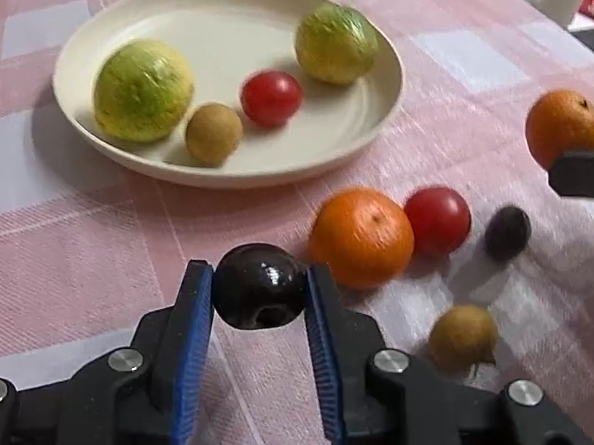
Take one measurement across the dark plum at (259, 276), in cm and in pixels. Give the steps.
True span ≈ 2.4 cm
Endpoints: (259, 242), (259, 330)
Span in the image = 330 − 242 = 88 px
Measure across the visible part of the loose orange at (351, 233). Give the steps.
True span ≈ 3.9 cm
Endpoints: (316, 216), (408, 262)
Span in the image = √((408 − 316)² + (262 − 216)²) = 103 px
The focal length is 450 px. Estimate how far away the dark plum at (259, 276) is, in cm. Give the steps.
Distance from the camera = focal length × true span / span in the image = 450 × 2.4 / 88 = 12.3 cm
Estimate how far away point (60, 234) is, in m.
0.181
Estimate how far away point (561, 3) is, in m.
0.577
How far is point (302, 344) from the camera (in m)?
0.153
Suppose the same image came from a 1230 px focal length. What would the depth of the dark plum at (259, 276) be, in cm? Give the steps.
Distance from the camera = focal length × true span / span in the image = 1230 × 2.4 / 88 = 33.5 cm
